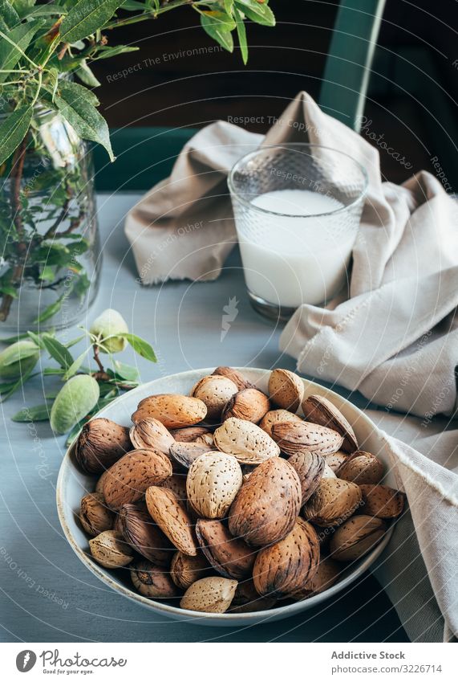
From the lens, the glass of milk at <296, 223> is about 0.687 m away.
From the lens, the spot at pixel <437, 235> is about 0.742 m away.
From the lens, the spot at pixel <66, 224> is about 0.685 m away.
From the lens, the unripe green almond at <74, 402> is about 0.618 m away.
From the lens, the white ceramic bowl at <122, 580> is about 0.519 m away.
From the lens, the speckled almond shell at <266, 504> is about 0.500 m away.
